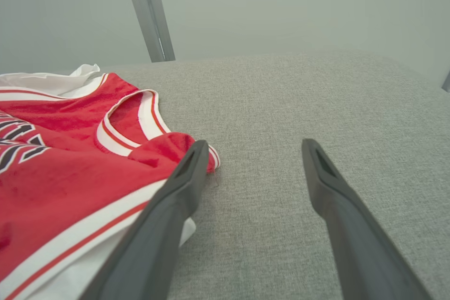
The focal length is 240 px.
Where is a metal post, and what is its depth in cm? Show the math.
Position in the image: (146, 9)
Edges: (135, 11), (162, 4)
Apparent size = √((162 - 135)² + (11 - 4)²) = 28 px
True size ≈ 7.4 cm
Distance = focal length · true size / apparent size = 240 · 7.4 / 28 = 63.4 cm
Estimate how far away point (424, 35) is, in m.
0.715
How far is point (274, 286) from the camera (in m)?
0.141
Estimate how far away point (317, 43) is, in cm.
71.8
